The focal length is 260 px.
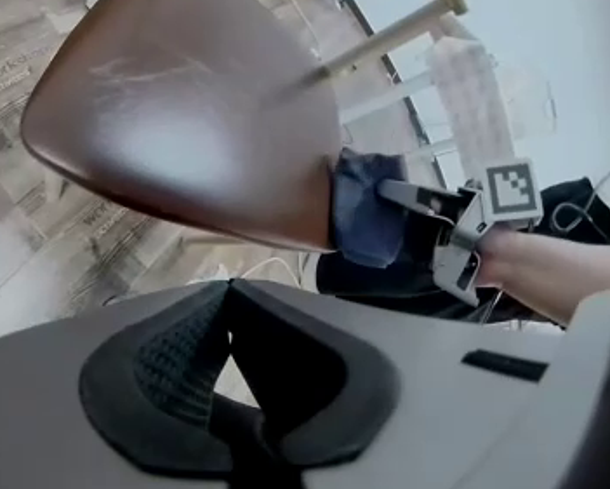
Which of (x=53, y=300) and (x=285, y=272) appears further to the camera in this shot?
(x=285, y=272)

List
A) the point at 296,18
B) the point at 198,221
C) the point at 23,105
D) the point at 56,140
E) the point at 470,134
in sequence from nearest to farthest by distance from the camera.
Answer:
the point at 56,140, the point at 198,221, the point at 23,105, the point at 470,134, the point at 296,18

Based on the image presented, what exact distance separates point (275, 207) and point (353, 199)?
0.432 ft

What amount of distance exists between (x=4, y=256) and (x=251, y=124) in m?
0.524

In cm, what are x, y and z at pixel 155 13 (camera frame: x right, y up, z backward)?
(-13.4, 21.7, -15.7)

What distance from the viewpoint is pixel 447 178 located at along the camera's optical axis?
3149mm

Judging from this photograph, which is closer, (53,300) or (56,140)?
(56,140)

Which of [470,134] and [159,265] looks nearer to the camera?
[159,265]

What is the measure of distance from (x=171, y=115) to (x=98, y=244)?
0.439 meters

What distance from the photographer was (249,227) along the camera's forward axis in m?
0.252

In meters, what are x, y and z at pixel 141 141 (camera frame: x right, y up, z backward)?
(-0.121, 0.072, -0.160)

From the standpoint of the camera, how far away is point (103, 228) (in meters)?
0.460

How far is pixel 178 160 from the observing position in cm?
18.6

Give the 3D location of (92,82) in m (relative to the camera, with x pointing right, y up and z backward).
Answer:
(-0.153, 0.112, -0.125)

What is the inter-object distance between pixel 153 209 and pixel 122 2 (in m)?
0.203

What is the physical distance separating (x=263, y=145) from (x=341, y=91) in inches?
57.04

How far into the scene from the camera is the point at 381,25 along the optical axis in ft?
6.738

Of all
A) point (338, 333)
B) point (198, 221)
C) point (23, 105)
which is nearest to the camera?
point (338, 333)

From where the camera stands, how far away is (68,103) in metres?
0.114

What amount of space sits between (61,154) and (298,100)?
29.9cm

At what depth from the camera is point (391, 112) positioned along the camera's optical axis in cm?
224.7

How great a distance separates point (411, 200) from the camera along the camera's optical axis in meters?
0.325

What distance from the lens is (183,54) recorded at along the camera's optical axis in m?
0.184
